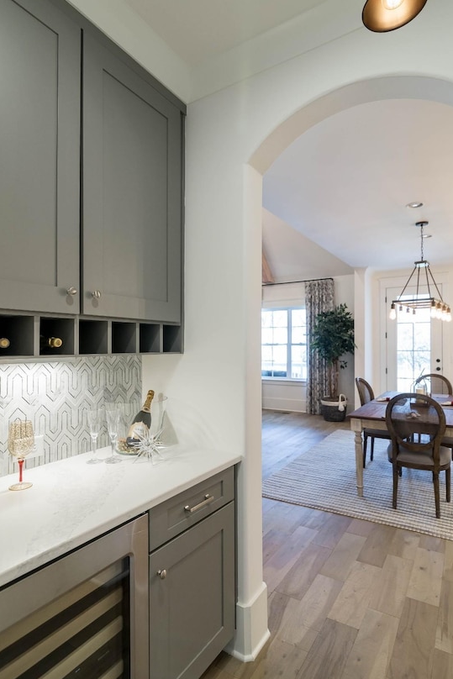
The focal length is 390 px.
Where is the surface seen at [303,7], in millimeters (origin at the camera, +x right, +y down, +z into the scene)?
(319, -1368, 1589)

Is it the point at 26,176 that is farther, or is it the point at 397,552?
the point at 397,552

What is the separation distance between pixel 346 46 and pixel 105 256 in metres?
1.28

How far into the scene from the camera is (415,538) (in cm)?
287

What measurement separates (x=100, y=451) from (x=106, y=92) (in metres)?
1.55

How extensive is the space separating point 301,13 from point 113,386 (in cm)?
187

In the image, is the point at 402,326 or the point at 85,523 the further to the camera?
the point at 402,326

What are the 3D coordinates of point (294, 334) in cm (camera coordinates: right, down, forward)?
(137, -11, 783)

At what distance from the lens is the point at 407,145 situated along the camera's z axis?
8.88 feet

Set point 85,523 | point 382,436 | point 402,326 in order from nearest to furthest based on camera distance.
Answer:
point 85,523 → point 382,436 → point 402,326

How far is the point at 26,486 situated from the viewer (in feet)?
4.62

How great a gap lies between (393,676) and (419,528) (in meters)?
1.52

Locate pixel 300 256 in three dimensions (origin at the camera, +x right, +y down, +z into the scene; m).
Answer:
(1.41, -1.57, 7.38)

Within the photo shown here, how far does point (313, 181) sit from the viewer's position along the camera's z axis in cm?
325

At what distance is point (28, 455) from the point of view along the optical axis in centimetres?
144

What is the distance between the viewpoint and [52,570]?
101 centimetres

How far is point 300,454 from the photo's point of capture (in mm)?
4947

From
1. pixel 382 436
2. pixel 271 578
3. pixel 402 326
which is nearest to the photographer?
pixel 271 578

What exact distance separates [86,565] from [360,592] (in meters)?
1.86

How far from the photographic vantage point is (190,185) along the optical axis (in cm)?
199

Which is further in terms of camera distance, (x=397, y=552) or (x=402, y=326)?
(x=402, y=326)

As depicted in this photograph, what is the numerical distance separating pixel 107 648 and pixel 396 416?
9.10 ft

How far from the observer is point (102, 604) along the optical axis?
1.17 metres
